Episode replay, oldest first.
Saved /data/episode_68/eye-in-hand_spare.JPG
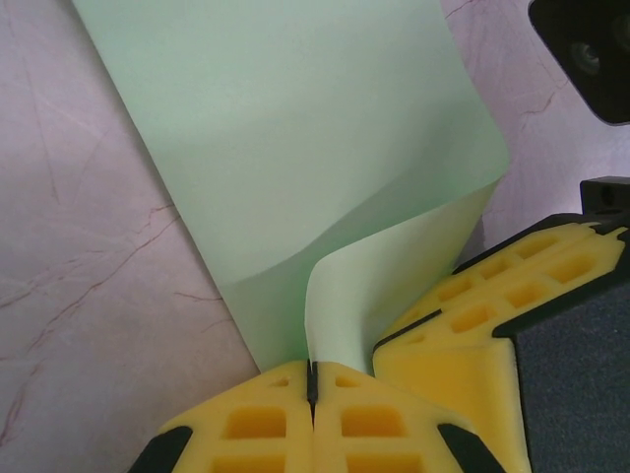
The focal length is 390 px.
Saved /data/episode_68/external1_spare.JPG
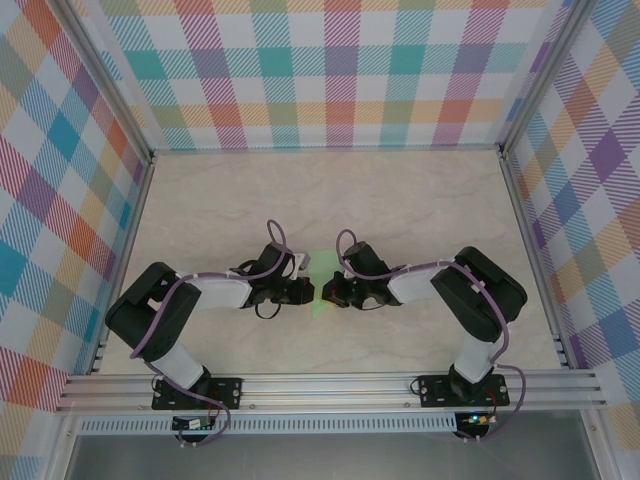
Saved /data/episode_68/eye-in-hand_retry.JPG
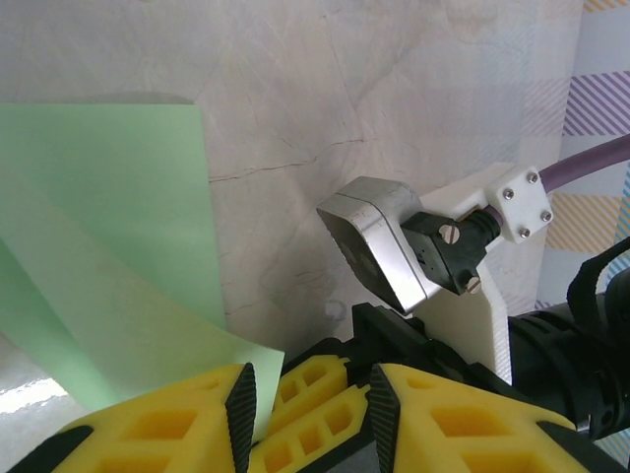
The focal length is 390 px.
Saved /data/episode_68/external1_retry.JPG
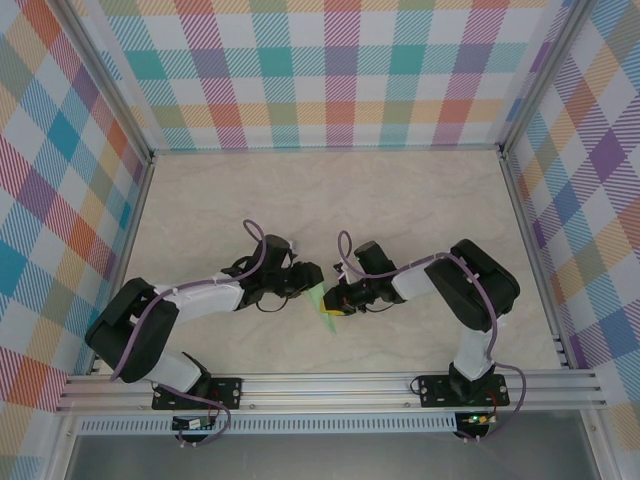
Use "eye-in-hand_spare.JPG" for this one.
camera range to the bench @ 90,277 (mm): 69
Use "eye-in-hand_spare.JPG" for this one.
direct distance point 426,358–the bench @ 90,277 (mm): 70
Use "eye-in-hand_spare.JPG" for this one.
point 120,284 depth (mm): 72
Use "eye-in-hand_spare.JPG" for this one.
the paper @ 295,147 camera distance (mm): 93
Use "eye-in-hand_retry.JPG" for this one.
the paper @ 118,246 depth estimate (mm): 113
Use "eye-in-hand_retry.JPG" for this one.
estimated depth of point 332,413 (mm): 131
